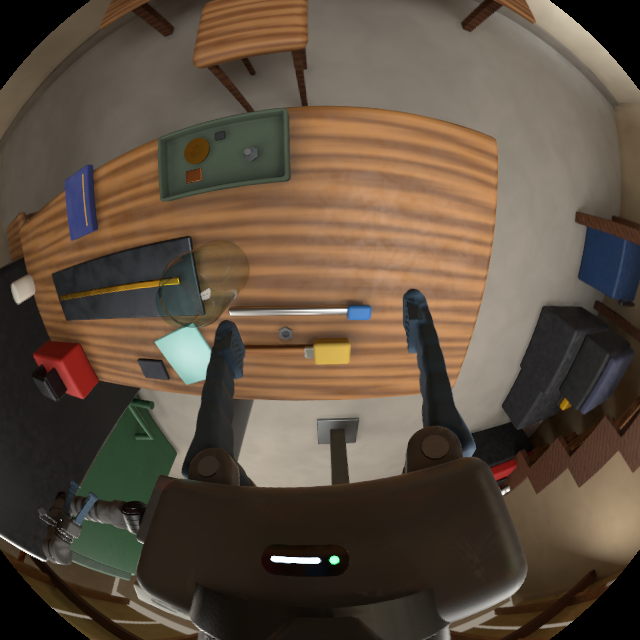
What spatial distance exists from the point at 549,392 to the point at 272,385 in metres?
2.23

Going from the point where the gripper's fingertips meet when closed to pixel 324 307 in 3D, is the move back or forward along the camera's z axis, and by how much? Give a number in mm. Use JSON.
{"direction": "forward", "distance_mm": 298}

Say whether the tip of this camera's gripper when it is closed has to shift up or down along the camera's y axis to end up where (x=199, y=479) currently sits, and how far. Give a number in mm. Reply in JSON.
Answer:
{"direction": "down", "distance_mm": 53}

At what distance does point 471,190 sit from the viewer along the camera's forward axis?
36.7cm

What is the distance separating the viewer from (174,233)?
409 mm

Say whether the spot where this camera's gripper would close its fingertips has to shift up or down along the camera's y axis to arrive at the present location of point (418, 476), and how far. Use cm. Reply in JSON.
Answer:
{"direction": "down", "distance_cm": 3.7}

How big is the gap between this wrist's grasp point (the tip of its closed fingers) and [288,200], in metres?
0.31

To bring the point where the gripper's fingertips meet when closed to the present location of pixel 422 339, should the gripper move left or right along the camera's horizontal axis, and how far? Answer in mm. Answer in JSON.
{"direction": "right", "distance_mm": 54}

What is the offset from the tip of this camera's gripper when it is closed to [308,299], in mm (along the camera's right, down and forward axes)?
(-23, -44, 306)

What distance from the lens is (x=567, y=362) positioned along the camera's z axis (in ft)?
3.70

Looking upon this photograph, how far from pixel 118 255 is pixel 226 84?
75.5cm

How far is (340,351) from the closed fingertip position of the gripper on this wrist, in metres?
0.33

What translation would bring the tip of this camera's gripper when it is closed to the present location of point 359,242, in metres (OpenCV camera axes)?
(0.075, -0.148, 0.252)

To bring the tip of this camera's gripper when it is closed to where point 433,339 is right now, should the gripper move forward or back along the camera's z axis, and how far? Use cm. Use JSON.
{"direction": "back", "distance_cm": 6.3}

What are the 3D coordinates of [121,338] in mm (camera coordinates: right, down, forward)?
(-590, 55, 531)

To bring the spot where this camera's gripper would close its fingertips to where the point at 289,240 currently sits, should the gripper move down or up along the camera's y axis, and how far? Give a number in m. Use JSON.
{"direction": "up", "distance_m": 0.151}

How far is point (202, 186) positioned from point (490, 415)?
9.799 ft

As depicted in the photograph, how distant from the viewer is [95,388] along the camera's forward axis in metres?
1.02

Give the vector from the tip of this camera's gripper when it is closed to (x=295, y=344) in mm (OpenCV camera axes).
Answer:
(-55, 53, 353)

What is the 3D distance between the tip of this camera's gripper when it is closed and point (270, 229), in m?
0.31
